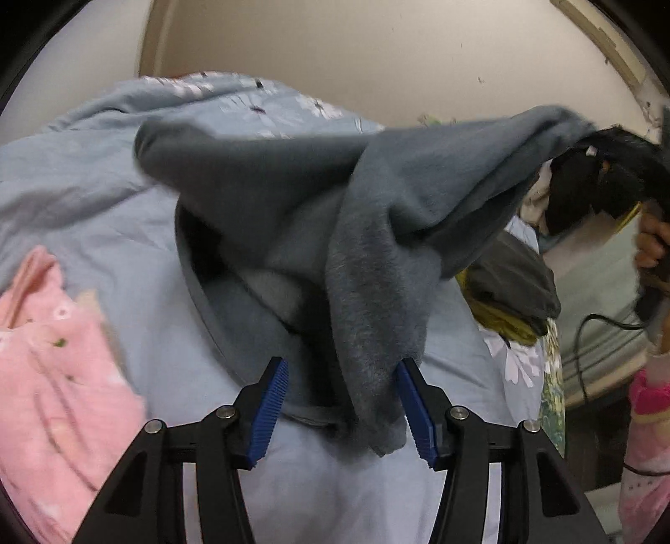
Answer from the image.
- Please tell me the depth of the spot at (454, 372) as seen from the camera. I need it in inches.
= 9.0
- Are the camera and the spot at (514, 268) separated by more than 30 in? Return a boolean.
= False
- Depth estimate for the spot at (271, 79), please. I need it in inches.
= 57.1
